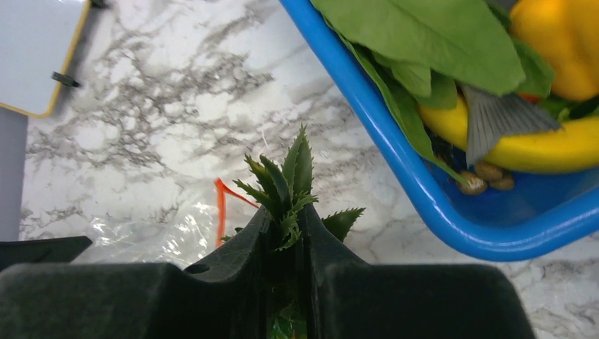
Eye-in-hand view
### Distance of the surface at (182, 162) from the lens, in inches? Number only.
17

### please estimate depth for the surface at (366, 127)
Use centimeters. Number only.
20

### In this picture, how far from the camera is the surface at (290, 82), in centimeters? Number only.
37

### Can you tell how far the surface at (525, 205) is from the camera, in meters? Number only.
0.21

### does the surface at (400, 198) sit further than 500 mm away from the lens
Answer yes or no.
No

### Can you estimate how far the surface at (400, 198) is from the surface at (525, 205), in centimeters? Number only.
11

